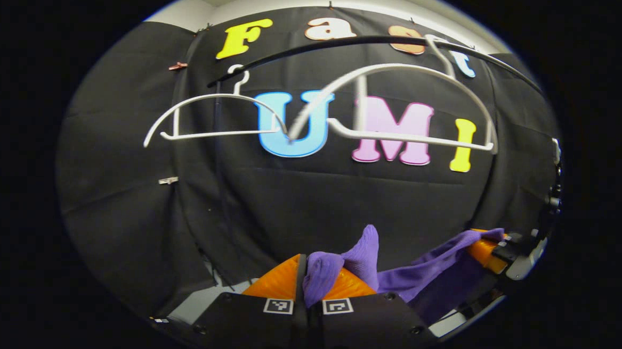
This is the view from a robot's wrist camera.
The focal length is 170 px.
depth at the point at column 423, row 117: 58 centimeters.
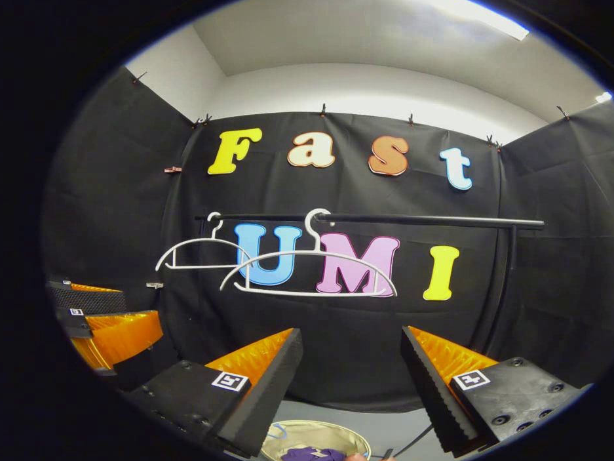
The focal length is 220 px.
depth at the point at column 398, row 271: 85 centimeters.
